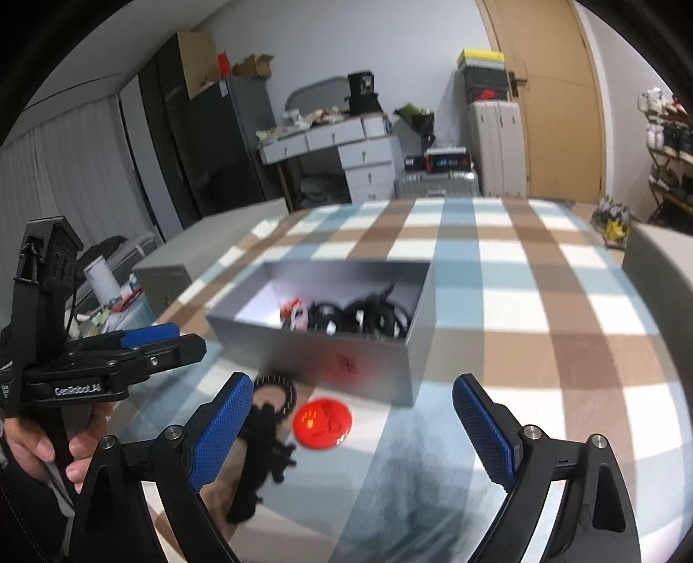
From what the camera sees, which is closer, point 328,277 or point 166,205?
point 328,277

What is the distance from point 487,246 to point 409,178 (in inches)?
45.08

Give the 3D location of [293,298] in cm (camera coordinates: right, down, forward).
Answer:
(-6.8, -0.3, 29.4)

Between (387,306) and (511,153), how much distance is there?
1.564m

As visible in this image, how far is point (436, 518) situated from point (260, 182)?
7.026ft

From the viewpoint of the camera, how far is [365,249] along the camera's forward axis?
0.399 m

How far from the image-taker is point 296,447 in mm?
164

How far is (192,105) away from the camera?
4.821 ft

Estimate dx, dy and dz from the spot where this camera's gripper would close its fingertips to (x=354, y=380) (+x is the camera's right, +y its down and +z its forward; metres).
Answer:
(-0.001, 0.018, 0.048)

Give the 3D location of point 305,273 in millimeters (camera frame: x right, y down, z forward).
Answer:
(-50, -27, 267)

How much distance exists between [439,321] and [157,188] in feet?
10.587

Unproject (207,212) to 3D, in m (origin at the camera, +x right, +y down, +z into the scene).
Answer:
(-1.425, -0.858, 2.200)

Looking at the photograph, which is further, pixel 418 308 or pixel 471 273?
pixel 471 273

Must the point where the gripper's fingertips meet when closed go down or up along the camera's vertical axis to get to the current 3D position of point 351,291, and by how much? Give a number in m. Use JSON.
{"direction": "up", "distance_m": 0.046}

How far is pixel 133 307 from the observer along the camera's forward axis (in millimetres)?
706

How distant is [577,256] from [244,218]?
69.3 cm

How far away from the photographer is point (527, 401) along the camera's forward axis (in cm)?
15.0

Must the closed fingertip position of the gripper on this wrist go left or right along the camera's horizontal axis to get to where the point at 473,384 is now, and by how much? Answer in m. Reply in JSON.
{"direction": "right", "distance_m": 0.045}

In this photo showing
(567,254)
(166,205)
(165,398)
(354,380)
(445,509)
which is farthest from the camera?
(166,205)

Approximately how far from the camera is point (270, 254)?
18.65 inches

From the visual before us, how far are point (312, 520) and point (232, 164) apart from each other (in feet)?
7.366

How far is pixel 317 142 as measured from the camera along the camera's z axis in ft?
4.983

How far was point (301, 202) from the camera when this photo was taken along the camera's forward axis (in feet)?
6.454

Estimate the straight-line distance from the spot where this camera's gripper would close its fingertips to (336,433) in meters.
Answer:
0.065

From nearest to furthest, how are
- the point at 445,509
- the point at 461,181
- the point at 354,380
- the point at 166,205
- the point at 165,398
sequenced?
the point at 445,509 < the point at 354,380 < the point at 165,398 < the point at 461,181 < the point at 166,205

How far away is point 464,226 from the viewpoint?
1.313ft
